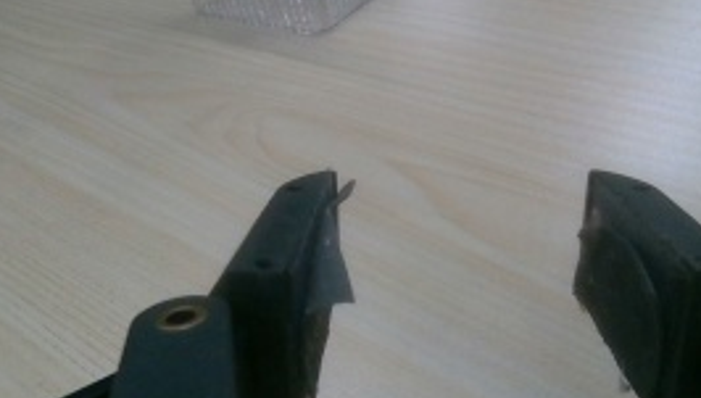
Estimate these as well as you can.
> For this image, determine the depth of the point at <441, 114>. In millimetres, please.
The camera is 241 mm from the point at <441, 114>.
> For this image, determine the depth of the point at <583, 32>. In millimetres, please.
The camera is 272 mm from the point at <583, 32>.
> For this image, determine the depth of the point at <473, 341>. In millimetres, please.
The camera is 160 mm from the point at <473, 341>.
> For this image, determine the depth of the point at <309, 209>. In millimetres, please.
The camera is 89 mm from the point at <309, 209>.
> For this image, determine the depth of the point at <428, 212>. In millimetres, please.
The camera is 200 mm from the point at <428, 212>.
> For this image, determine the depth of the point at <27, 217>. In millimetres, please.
The camera is 236 mm from the point at <27, 217>.
